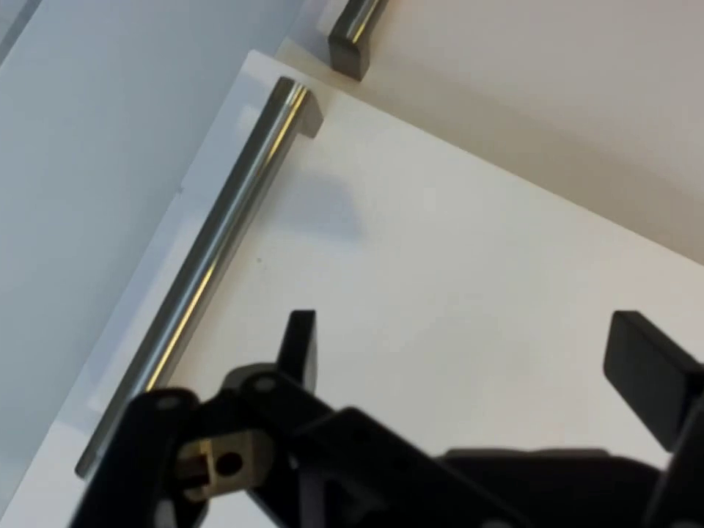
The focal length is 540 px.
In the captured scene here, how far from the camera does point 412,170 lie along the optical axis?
26.8 centimetres

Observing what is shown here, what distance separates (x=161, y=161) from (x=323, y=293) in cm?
46.0

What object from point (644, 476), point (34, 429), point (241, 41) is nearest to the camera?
point (644, 476)

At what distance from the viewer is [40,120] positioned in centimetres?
64.6

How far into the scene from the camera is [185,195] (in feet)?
0.806

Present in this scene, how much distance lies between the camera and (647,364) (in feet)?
0.443

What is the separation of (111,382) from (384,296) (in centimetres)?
12.7

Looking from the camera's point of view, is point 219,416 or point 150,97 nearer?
point 219,416

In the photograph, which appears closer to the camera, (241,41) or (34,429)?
(34,429)

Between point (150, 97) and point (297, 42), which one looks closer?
point (297, 42)

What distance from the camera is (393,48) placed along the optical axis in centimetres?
28.8

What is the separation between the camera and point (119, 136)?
2.118ft

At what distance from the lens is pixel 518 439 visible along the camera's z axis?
245 millimetres

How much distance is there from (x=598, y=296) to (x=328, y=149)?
149 mm

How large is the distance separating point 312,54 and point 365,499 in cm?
25.2

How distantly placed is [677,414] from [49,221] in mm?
665

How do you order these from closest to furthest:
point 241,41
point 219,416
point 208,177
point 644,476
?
point 644,476 < point 219,416 < point 208,177 < point 241,41

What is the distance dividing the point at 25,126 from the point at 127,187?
14.4 centimetres

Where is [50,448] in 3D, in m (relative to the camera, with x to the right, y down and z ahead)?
(-0.132, 0.081, 0.237)

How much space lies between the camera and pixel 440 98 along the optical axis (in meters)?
0.285

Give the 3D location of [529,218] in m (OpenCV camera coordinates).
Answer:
(0.087, -0.022, 0.262)

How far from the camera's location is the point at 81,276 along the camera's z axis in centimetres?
61.8

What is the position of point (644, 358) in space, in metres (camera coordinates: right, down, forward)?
(0.075, 0.024, 0.137)
